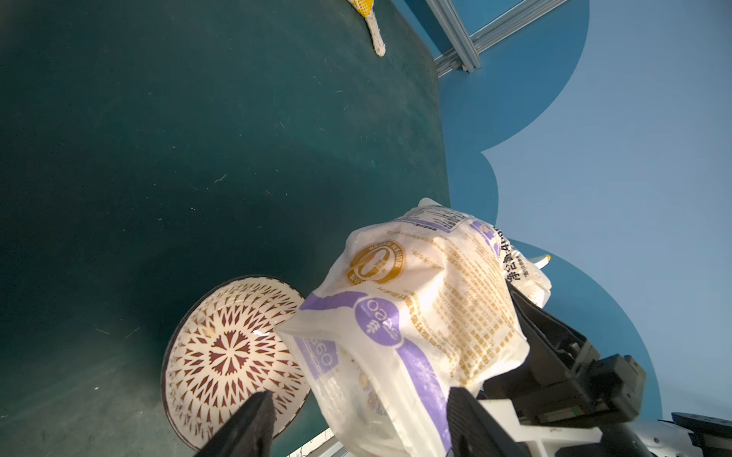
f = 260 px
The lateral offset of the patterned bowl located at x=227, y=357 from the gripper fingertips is eleven centimetres to the left.
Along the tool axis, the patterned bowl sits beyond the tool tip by eight centimetres.
